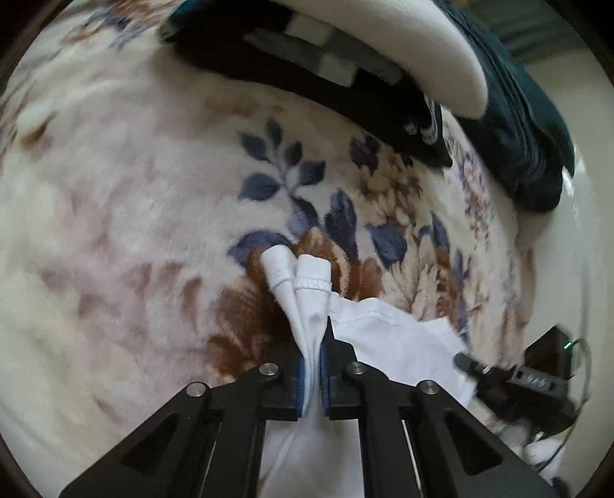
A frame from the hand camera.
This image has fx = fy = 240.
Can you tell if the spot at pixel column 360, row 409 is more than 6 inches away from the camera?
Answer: No
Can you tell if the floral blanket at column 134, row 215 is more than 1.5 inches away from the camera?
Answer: Yes
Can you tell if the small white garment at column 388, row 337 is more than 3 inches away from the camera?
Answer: Yes
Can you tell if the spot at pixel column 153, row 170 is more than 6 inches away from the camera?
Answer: No
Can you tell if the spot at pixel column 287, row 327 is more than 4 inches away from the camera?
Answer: Yes
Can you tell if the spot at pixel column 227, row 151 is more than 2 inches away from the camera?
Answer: Yes
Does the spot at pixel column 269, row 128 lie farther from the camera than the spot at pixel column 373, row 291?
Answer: No
